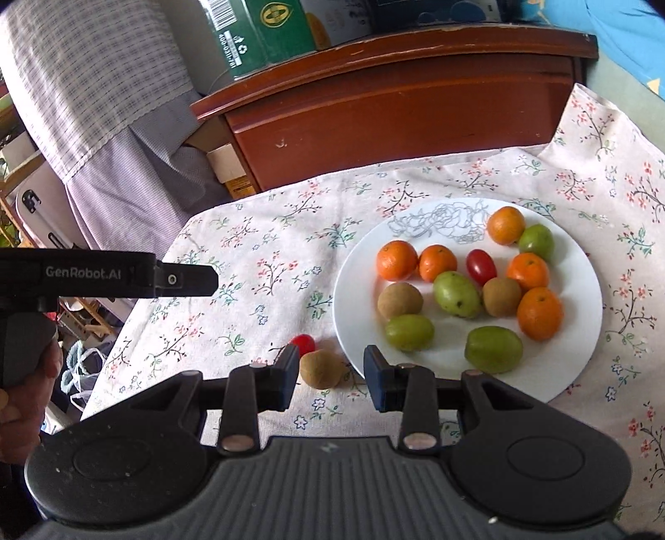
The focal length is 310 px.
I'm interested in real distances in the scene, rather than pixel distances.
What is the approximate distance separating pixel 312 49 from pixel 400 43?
91 mm

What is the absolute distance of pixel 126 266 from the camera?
0.360ft

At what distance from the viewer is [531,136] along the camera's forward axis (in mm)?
283

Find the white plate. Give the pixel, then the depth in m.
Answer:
[582,332], 0.148 m

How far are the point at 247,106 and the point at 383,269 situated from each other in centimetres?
26.8

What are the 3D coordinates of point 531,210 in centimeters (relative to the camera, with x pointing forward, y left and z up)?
(24.0, -19.1, 6.4)

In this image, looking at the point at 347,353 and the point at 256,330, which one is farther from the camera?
the point at 256,330

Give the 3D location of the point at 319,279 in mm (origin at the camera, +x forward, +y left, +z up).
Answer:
(276, 8, 0)

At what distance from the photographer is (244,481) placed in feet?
0.147

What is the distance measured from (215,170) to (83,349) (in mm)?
582

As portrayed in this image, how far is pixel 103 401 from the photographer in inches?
9.81

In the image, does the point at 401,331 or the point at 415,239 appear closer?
the point at 401,331

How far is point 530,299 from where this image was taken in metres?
0.164

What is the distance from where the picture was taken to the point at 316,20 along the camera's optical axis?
248 millimetres

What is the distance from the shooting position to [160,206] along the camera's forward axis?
532 millimetres

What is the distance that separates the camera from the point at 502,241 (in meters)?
0.219

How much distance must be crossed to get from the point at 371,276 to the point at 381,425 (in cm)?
11.8

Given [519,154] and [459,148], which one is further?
[459,148]

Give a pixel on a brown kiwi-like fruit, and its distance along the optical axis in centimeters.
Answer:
[322, 369], 19.4 centimeters
